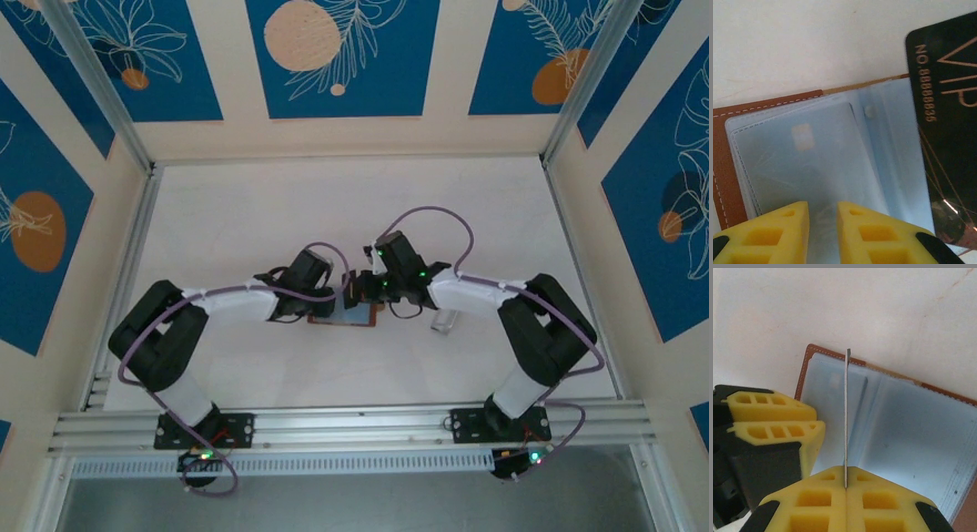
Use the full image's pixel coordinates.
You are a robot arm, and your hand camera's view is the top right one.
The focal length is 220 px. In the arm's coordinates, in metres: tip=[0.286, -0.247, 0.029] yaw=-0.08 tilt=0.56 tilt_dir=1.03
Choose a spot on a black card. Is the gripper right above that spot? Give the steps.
Black card: pixel (956, 126)
Where the gripper would land: (816, 206)
Offset right in the image ≈ 0.034 m
Offset up in the image ≈ 0.034 m
Image right, in the arm's axes = (cos(yaw), sin(yaw)) = (cos(-0.08), sin(-0.08)) = (0.997, -0.080)
Image up, in the arm's axes = (-sin(yaw), cos(yaw)) = (0.080, 0.997)
Move = offset right × image right + offset up × image up = 0.034 × (0.997, -0.080) + 0.034 × (0.080, 0.997) = (0.037, 0.031) m
Target = tip + move = (0.286, -0.247) + (0.037, 0.031) = (0.323, -0.216) m
Length of the move = √(0.037² + 0.031²) = 0.048 m
Lined up (within 0.02 m)? 0.048 ≥ 0.02, so no
